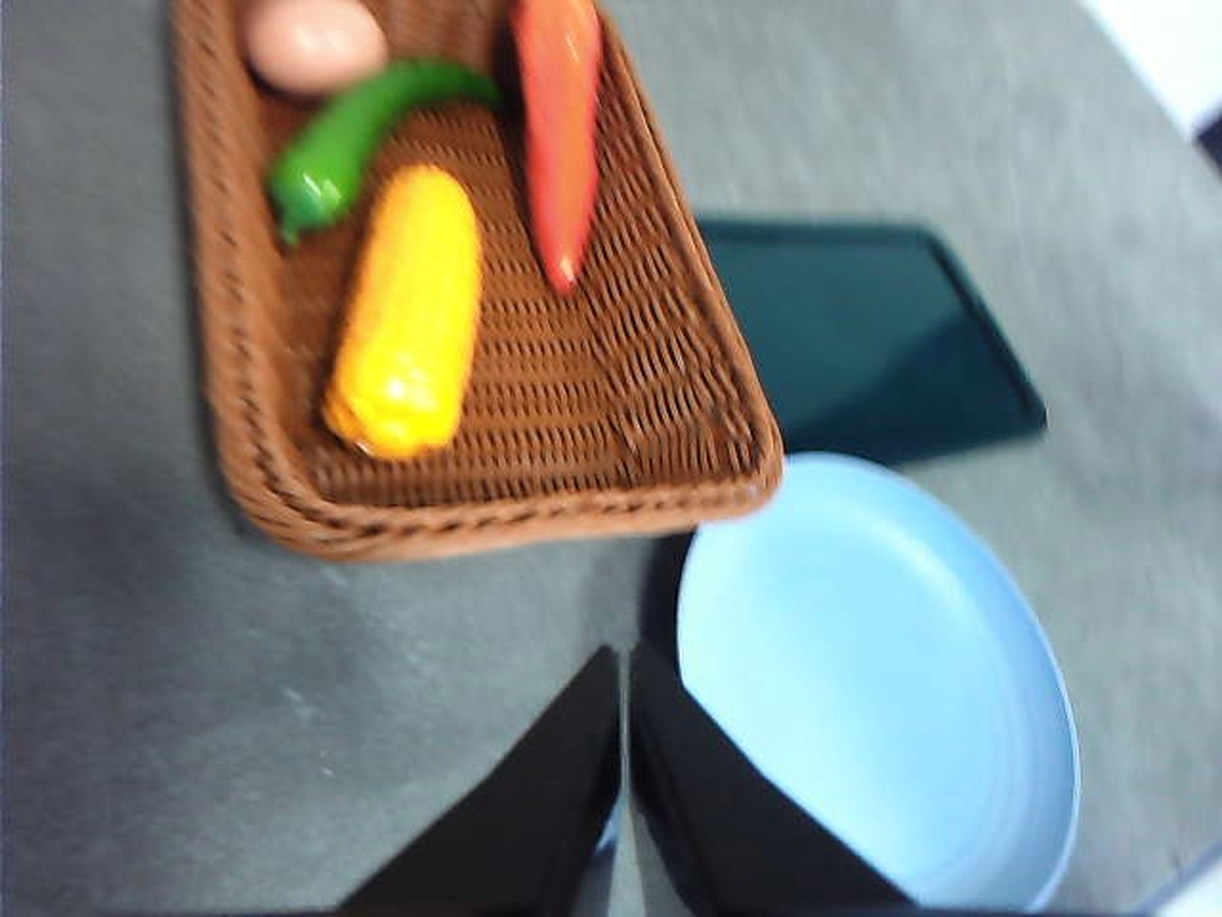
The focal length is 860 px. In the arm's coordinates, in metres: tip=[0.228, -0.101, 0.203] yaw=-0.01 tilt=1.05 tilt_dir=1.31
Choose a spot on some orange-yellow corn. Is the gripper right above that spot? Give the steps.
Orange-yellow corn: pixel (396, 390)
Going straight down, the gripper lands at: (385, 899)
Gap right in the image ~ -0.031 m
Gap up in the image ~ 0.137 m
Image right, in the arm's axes = (cos(yaw), sin(yaw)) = (cos(-0.01), sin(-0.01)) = (1.000, -0.010)
Image up, in the arm's axes = (-sin(yaw), cos(yaw)) = (0.010, 1.000)
Move = gap right * image right + gap up * image up = -0.031 * (1.000, -0.010) + 0.137 * (0.010, 1.000) = (-0.030, 0.137) m
Goal = tip + move = (0.228, -0.101) + (-0.030, 0.137) = (0.198, 0.036) m
Distance to move = sqrt((-0.030)**2 + 0.137**2) = 0.140 m
Lined up (within 0.02 m)? 0.140 >= 0.02, so no
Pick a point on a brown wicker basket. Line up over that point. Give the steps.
Brown wicker basket: pixel (617, 415)
Going straight down, the gripper lands at: (385, 899)
Gap right in the image ~ 0.065 m
Gap up in the image ~ 0.189 m
Image right, in the arm's axes = (cos(yaw), sin(yaw)) = (cos(-0.01), sin(-0.01)) = (1.000, -0.010)
Image up, in the arm's axes = (-sin(yaw), cos(yaw)) = (0.010, 1.000)
Move = gap right * image right + gap up * image up = 0.065 * (1.000, -0.010) + 0.189 * (0.010, 1.000) = (0.067, 0.188) m
Goal = tip + move = (0.228, -0.101) + (0.067, 0.188) = (0.295, 0.087) m
Distance to move = sqrt(0.067**2 + 0.188**2) = 0.200 m
Lined up before moving (within 0.02 m)? 0.200 >= 0.02, so no
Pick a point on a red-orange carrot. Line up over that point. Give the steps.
Red-orange carrot: pixel (558, 33)
Going straight down, the gripper lands at: (385, 899)
Gap right in the image ~ 0.007 m
Gap up in the image ~ 0.340 m
Image right, in the arm's axes = (cos(yaw), sin(yaw)) = (cos(-0.01), sin(-0.01)) = (1.000, -0.010)
Image up, in the arm's axes = (-sin(yaw), cos(yaw)) = (0.010, 1.000)
Move = gap right * image right + gap up * image up = 0.007 * (1.000, -0.010) + 0.340 * (0.010, 1.000) = (0.010, 0.340) m
Goal = tip + move = (0.228, -0.101) + (0.010, 0.340) = (0.238, 0.239) m
Distance to move = sqrt(0.010**2 + 0.340**2) = 0.340 m
Lined up before moving (within 0.02 m)? 0.340 >= 0.02, so no
